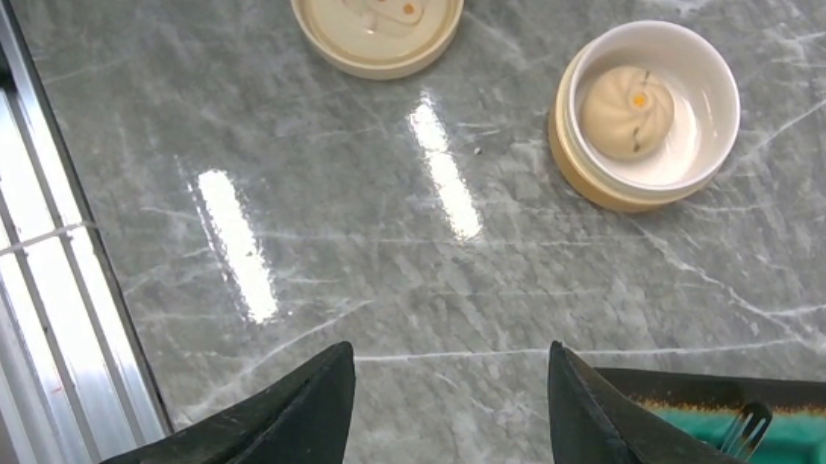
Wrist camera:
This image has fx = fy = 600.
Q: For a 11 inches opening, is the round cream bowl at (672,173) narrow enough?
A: yes
